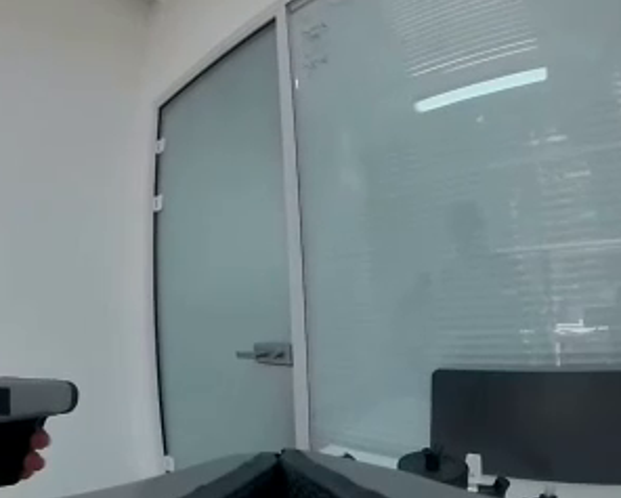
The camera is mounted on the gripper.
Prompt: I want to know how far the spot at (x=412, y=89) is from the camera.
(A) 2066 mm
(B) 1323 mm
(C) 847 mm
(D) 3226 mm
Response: (C) 847 mm

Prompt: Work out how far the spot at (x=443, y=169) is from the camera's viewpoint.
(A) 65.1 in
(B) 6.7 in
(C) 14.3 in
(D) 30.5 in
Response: (D) 30.5 in

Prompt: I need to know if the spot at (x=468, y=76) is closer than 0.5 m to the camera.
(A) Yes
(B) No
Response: (B) No

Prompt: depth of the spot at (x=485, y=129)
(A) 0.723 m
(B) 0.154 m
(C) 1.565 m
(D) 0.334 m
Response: (A) 0.723 m

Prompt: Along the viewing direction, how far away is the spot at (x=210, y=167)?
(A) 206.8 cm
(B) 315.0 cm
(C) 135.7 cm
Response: (C) 135.7 cm

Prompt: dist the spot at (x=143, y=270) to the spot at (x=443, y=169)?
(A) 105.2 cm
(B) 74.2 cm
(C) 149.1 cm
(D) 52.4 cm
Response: (C) 149.1 cm

